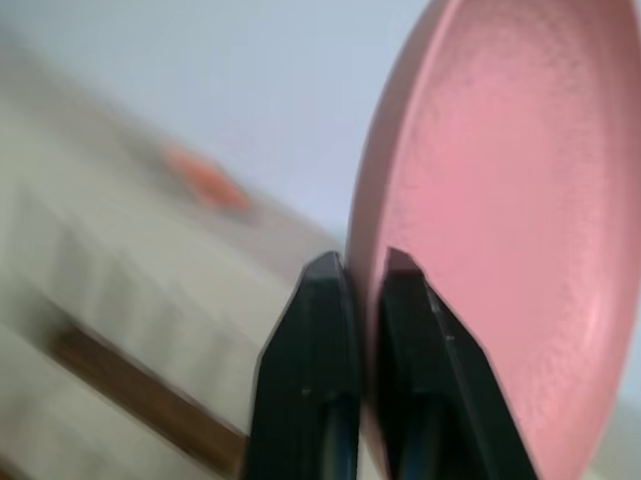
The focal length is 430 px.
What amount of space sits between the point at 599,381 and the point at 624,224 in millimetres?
74

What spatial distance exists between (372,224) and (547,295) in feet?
0.466

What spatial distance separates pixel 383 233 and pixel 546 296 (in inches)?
5.53

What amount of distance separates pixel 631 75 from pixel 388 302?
16.8 cm

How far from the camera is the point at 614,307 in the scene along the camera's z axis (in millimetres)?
205

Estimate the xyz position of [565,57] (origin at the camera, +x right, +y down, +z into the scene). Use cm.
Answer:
(8.9, -6.7, 15.4)

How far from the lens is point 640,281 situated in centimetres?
20.4

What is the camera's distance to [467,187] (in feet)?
0.435

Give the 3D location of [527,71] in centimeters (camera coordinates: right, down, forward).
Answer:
(7.0, -5.7, 14.4)

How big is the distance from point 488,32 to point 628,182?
0.124 m

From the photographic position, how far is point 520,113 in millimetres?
148

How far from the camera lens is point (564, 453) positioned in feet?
0.581

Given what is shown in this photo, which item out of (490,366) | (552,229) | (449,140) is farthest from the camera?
(552,229)

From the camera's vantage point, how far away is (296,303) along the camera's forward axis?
0.071 meters

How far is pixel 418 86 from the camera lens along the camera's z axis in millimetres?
77

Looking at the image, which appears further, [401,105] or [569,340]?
[569,340]

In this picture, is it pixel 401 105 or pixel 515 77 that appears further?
pixel 515 77

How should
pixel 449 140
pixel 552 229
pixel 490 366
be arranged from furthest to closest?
pixel 552 229 → pixel 449 140 → pixel 490 366

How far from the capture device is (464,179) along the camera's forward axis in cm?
13.1

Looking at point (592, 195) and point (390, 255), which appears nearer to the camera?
point (390, 255)

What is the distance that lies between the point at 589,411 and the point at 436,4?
0.628 ft

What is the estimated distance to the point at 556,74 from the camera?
155 millimetres

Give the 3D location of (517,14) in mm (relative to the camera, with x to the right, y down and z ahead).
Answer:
(62, -71, 132)
